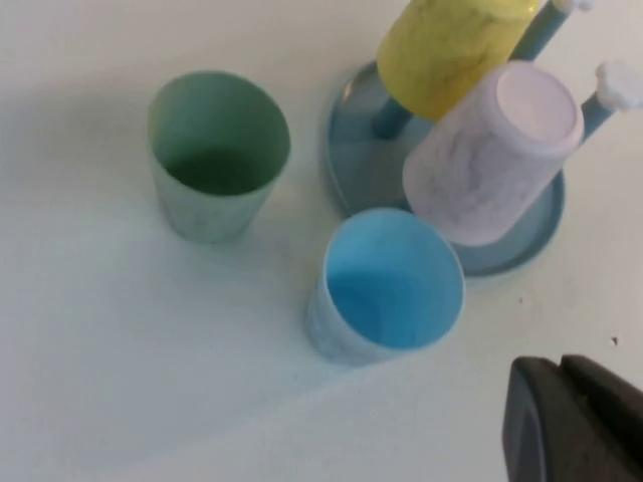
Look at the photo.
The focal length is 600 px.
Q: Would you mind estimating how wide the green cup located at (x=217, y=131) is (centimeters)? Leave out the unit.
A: 7.9
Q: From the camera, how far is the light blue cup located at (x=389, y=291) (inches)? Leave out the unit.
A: 15.4
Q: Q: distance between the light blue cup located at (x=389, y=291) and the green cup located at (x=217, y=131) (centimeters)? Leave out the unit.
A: 15.2
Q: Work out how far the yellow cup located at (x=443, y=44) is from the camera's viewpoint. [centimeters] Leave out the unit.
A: 35.7
